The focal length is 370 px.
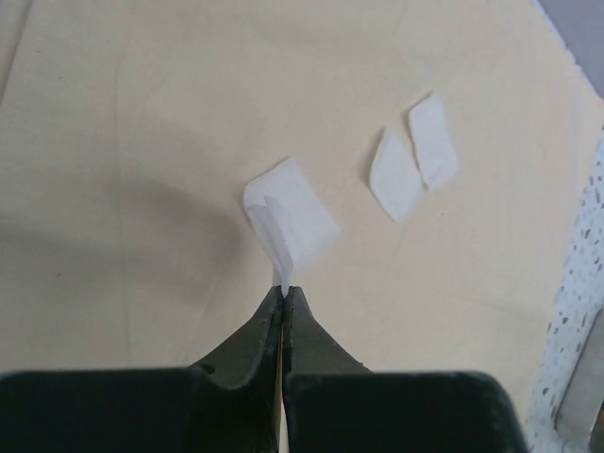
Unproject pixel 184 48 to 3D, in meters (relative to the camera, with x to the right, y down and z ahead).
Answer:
(-0.064, -0.093, 0.188)

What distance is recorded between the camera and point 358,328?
0.286 metres

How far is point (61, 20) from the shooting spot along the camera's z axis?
159 millimetres

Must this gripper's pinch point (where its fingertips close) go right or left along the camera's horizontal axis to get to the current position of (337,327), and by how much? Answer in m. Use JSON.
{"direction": "right", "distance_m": 0.030}

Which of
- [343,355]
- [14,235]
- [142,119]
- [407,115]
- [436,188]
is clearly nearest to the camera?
[343,355]

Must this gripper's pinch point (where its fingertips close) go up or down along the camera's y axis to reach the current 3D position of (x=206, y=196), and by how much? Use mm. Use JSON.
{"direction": "up", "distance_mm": 43}

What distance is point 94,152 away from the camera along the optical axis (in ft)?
0.562

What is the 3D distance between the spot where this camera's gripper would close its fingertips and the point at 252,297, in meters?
0.087

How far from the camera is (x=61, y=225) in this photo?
0.549 feet

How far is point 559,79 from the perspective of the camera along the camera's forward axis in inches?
16.60

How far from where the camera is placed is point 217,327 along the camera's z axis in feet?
0.715

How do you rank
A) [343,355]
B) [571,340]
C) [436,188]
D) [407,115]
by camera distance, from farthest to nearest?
[571,340]
[436,188]
[407,115]
[343,355]

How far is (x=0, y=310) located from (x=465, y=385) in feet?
0.641

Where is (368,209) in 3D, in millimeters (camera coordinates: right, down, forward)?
(45, -15, 276)

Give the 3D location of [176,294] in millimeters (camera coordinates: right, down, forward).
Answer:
(-72, 36, 201)

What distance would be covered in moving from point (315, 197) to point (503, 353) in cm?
33.8

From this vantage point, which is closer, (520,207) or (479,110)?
(479,110)

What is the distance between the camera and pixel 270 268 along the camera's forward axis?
0.767 feet

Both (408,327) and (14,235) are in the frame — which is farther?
(408,327)

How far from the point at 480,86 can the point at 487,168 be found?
0.255 ft

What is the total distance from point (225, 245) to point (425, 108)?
7.74 inches

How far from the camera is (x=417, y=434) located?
30mm

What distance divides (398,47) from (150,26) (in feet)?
0.578

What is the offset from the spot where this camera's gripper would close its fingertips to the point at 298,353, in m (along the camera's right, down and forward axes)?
(0.006, 0.003, -0.067)

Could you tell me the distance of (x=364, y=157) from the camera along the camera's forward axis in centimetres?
26.7

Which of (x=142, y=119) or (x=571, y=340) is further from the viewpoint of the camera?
(x=571, y=340)

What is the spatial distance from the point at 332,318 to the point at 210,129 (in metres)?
0.155
